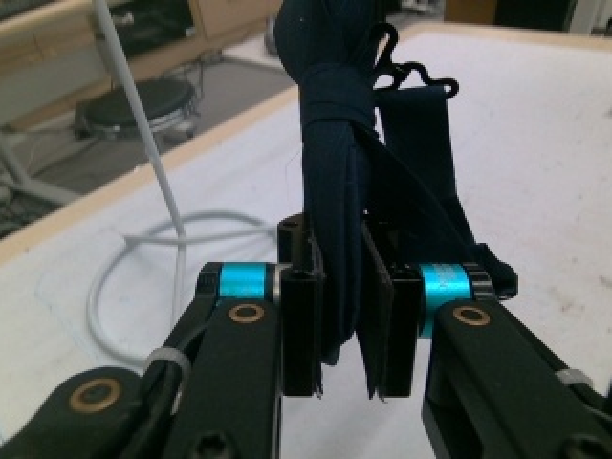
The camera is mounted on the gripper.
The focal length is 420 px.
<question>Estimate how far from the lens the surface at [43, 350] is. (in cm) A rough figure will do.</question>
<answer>25</answer>
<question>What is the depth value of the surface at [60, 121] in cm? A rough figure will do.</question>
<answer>223</answer>
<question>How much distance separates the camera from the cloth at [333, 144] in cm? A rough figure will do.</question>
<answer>8</answer>
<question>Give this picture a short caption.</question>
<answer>Robot gripper holding a dark fabric strap</answer>
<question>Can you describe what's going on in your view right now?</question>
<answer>My two black gripper fingers are closed around a bundle of dark navy fabric strap, which has a curly black hook at its upper end. Below it is a pale work surface with a light wooden edge and a looped grey cable or tube. A round dark stool and some cables on the floor are visible in the background.</answer>
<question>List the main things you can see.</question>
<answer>gripper fingers, dark navy fabric strap, black hook, grey cable or tube, pale table, round stool</answer>
